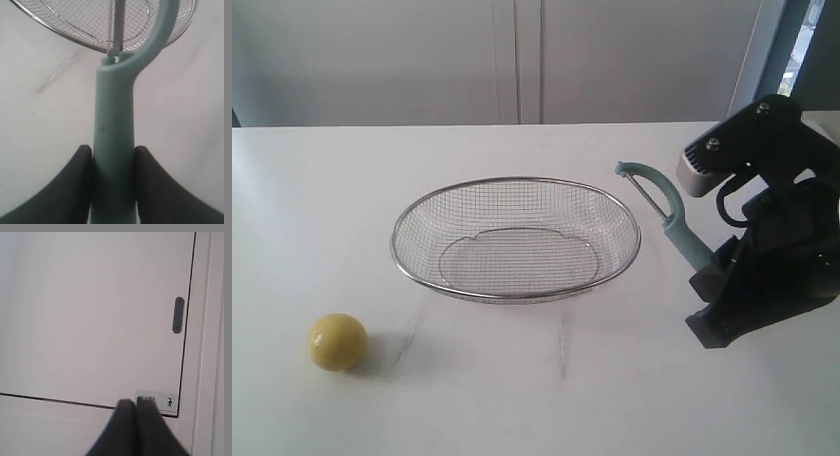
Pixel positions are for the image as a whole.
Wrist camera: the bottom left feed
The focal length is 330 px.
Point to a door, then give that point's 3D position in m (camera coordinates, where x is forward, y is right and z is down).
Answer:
[78,288], at (0.968, -0.096, -0.161)

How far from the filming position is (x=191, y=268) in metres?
0.96

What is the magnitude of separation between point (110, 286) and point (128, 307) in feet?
0.27

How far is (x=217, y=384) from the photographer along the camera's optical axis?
3.024 ft

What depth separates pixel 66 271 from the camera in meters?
0.98

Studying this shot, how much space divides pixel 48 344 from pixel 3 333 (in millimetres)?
133

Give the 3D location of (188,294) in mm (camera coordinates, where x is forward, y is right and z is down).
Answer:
(953, 224, -144)

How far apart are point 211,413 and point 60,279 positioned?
0.57m

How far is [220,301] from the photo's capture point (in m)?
0.95

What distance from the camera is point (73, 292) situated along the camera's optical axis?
38.06 inches

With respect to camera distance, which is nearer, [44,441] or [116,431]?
[116,431]

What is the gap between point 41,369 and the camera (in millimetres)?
952

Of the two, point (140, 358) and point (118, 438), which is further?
point (140, 358)

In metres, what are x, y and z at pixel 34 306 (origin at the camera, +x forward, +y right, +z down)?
(0.968, -0.222, -0.107)

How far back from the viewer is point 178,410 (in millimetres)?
913

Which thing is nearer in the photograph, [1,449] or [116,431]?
[116,431]

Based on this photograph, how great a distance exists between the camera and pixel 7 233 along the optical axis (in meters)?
1.00

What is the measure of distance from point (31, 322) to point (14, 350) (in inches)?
3.61
